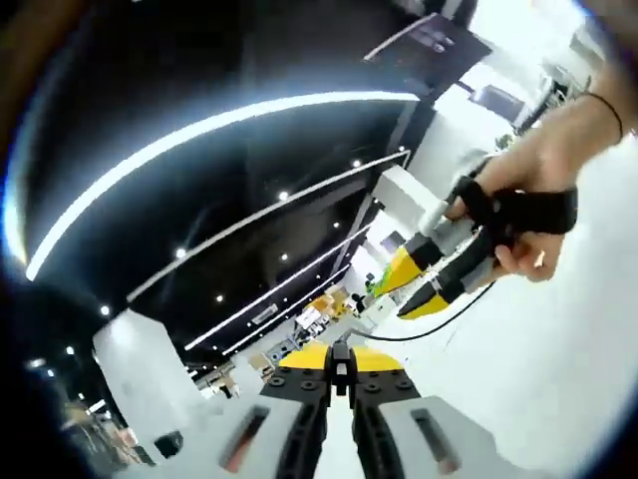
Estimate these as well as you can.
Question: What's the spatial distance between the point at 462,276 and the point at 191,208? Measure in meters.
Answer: The distance separating the point at 462,276 and the point at 191,208 is roughly 2.69 meters.

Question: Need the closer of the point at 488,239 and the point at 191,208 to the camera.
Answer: Comparing the point at 488,239 with the point at 191,208, the nearer to the camera is the point at 488,239.

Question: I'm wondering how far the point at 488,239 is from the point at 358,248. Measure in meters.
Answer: Between the point at 358,248 and the point at 488,239, the distance is 6.42 meters.

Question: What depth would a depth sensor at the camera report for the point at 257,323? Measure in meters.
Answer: Relative to the camera, the point at 257,323 sits at a depth of 5.22 meters.

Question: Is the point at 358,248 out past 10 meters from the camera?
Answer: No

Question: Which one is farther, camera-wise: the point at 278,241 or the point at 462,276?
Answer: In this photo, of the point at 278,241 and the point at 462,276, the more distant one is the point at 278,241.

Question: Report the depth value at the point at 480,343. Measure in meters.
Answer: Relative to the camera, the point at 480,343 sits at a depth of 0.23 meters.

